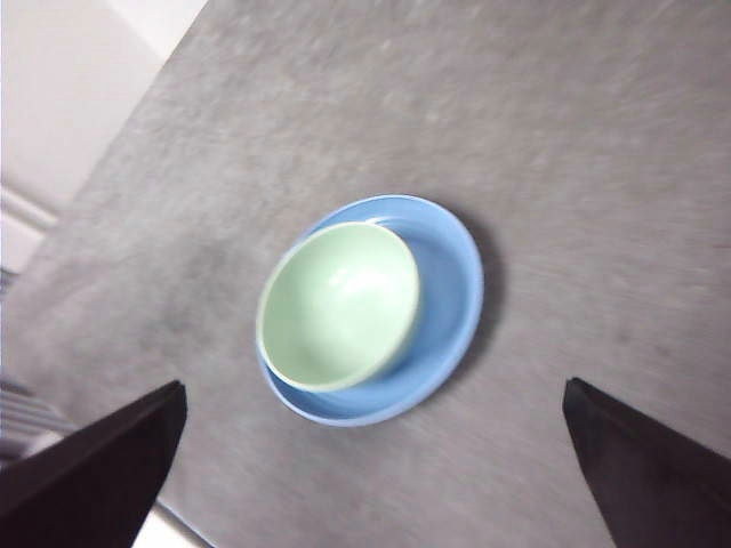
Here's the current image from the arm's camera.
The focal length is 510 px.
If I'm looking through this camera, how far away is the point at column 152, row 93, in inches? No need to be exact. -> 31 in
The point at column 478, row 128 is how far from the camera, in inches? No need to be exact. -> 19 in
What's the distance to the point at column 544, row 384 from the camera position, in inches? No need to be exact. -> 14 in
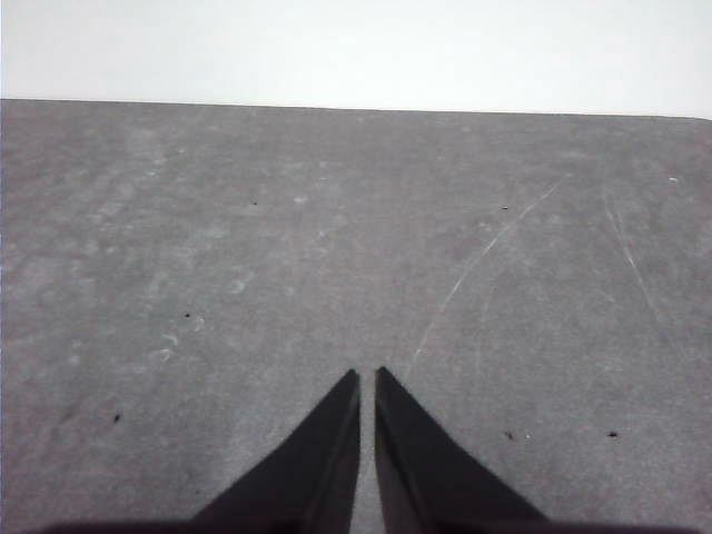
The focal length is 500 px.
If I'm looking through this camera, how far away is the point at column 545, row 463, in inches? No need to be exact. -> 9 in
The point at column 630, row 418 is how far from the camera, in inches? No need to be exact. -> 10 in
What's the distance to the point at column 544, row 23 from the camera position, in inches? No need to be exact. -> 25 in
